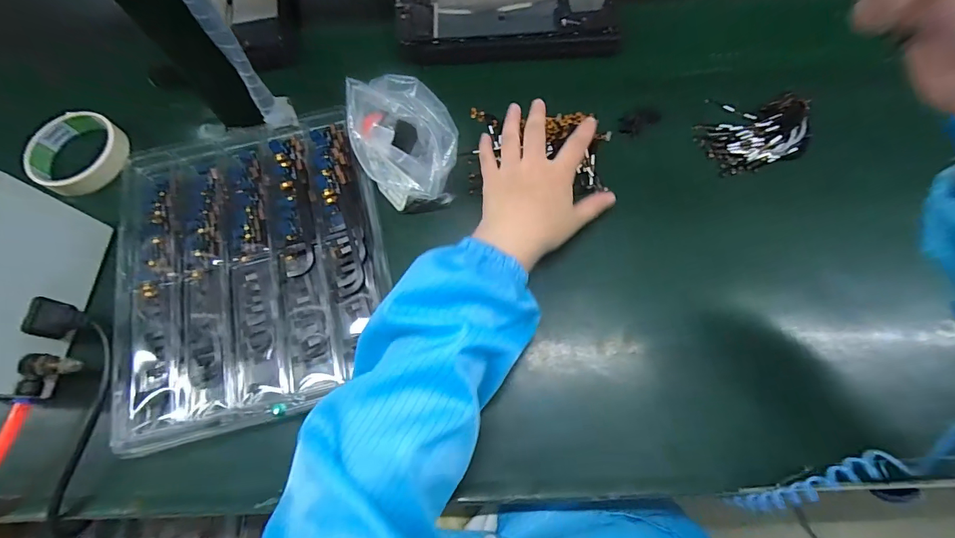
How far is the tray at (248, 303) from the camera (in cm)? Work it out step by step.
Endpoints: (248, 127), (248, 426)
Physical span: about 26.4 cm
Apparent span = 426 - 127 = 299 px
Focal length: about 420 px
Depth = focal length * physical span / apparent span = 420 * 26.4 / 299 = 37.1 cm
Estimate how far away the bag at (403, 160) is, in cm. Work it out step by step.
Endpoints: (401, 74), (401, 212)
Physical span: about 12.2 cm
Apparent span = 212 - 74 = 138 px
Depth = focal length * physical span / apparent span = 420 * 12.2 / 138 = 37.1 cm
